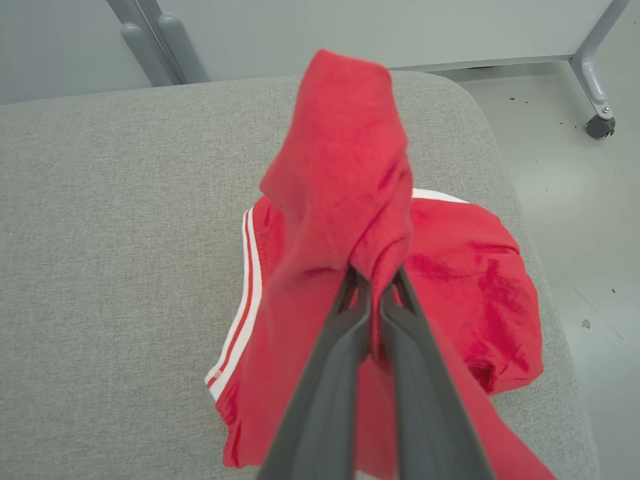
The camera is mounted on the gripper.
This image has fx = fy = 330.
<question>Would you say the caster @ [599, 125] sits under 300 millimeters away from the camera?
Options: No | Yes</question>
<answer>No</answer>
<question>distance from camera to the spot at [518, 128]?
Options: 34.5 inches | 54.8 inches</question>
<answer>34.5 inches</answer>
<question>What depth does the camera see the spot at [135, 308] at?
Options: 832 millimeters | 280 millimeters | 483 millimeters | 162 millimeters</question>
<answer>280 millimeters</answer>
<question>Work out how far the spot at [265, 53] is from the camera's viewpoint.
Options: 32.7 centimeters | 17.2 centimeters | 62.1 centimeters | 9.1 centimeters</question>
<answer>62.1 centimeters</answer>
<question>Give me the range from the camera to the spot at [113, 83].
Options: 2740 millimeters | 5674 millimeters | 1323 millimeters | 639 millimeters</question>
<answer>639 millimeters</answer>
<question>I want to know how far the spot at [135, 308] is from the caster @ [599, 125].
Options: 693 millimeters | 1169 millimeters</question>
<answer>1169 millimeters</answer>
